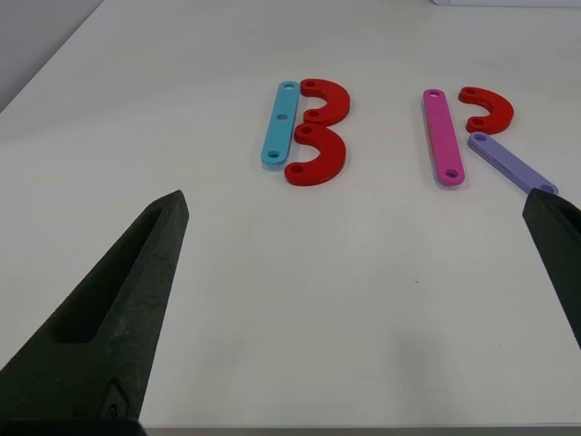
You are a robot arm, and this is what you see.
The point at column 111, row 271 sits 9.3 centimeters from the camera.
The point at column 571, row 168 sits 31.2 centimeters from the camera.
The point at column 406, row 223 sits 28.9 centimeters from the camera.
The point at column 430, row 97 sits 37.1 centimeters from the camera.
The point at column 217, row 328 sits 24.7 centimeters from the camera.
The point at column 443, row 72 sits 41.4 centimeters from the camera.
